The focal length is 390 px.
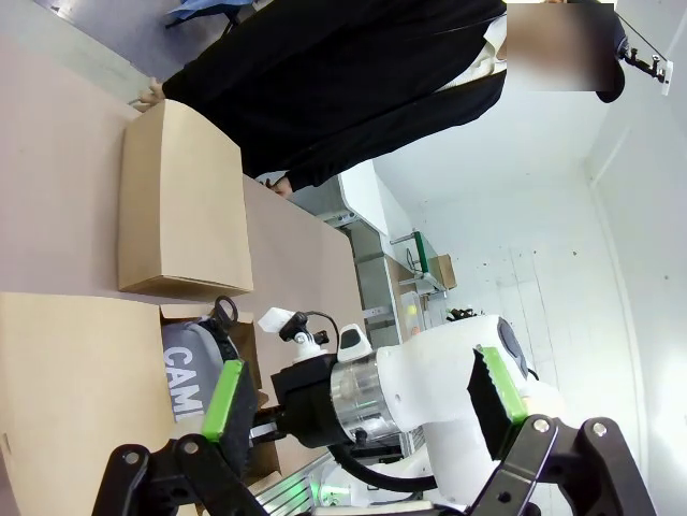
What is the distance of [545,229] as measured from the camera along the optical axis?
316.3 centimetres

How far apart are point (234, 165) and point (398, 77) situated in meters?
0.364

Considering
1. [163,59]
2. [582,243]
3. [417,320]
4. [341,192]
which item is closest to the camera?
[341,192]

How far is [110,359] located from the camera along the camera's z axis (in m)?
0.305

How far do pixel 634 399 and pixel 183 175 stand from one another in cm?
372.4

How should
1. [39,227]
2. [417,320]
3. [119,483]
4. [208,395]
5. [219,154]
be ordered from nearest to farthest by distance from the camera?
[119,483]
[39,227]
[208,395]
[219,154]
[417,320]

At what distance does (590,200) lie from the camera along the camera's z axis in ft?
10.045

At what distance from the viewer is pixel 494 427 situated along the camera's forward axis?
10.4 centimetres

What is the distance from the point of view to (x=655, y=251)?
2218 millimetres

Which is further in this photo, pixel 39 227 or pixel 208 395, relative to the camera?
pixel 208 395

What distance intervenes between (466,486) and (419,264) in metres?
2.017

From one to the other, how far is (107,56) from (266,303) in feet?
4.772

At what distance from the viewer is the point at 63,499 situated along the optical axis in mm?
204

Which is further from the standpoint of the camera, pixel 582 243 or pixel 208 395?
pixel 582 243

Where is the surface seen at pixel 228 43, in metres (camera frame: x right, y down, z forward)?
(-0.205, -0.390, 0.595)

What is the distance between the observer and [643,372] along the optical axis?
2547 mm

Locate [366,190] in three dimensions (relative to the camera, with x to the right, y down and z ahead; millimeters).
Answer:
(105, -332, 1755)

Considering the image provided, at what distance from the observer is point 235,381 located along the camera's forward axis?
12.2 centimetres

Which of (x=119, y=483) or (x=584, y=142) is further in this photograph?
(x=584, y=142)

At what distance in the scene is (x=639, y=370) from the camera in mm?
2607

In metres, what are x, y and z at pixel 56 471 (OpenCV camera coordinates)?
(-0.222, 0.160, 0.210)

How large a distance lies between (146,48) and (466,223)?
2.895 m

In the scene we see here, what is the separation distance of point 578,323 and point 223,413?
3521 millimetres
